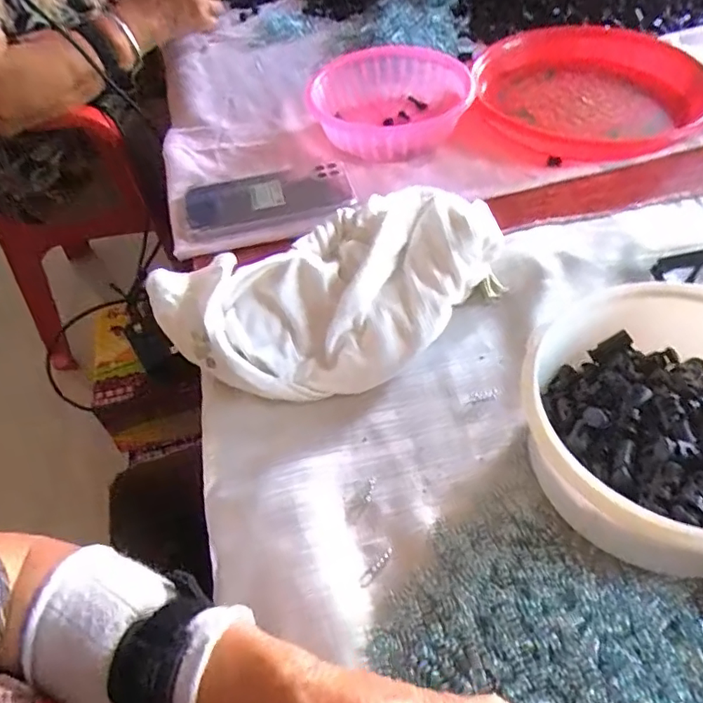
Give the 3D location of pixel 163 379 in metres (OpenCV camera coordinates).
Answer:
(-0.271, 0.040, 0.796)

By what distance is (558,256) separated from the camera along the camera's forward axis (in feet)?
1.460

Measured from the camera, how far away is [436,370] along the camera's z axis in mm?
414

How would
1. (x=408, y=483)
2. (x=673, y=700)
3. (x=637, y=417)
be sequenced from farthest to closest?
(x=408, y=483)
(x=637, y=417)
(x=673, y=700)

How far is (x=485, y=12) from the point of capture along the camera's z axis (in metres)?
0.797

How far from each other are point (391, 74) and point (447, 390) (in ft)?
1.612

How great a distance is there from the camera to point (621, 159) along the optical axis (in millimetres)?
554

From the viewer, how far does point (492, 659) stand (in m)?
0.276

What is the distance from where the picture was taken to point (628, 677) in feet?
0.855

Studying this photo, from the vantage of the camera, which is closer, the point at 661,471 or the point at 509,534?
the point at 661,471

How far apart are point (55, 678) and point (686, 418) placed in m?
0.340

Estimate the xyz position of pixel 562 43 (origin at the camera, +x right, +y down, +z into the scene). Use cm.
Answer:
(27.4, -40.0, 72.1)

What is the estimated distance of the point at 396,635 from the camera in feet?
0.968

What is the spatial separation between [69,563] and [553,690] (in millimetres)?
246

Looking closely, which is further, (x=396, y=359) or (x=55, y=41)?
(x=55, y=41)

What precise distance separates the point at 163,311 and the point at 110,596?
225 millimetres

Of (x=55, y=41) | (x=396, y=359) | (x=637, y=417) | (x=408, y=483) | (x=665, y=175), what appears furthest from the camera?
(x=55, y=41)

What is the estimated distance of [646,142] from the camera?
1.808 ft

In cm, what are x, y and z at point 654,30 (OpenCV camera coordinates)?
(40.9, -43.3, 74.8)

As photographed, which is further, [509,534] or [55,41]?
[55,41]

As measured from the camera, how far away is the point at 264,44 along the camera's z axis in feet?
3.097

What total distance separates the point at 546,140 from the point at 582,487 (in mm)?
432

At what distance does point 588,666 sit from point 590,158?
0.474 m
